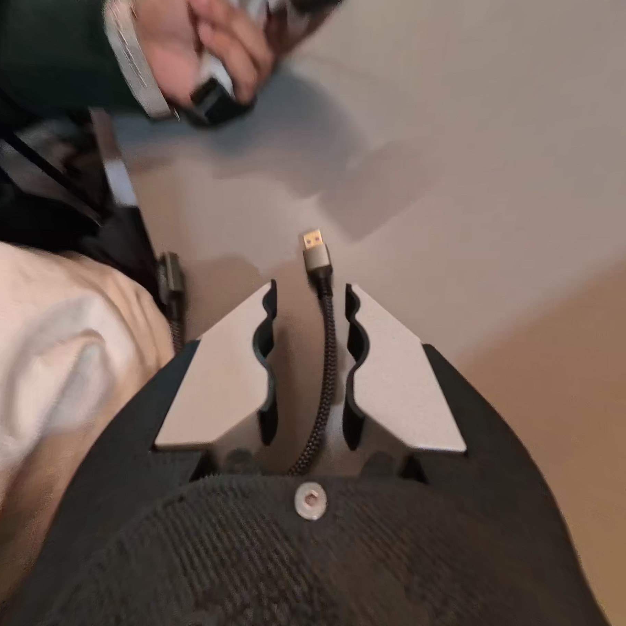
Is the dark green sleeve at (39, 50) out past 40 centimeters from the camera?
No
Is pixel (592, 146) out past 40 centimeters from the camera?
No
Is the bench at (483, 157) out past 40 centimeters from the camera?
No
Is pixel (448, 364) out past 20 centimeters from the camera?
No
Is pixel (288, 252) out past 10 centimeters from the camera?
Yes
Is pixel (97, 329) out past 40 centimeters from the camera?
No
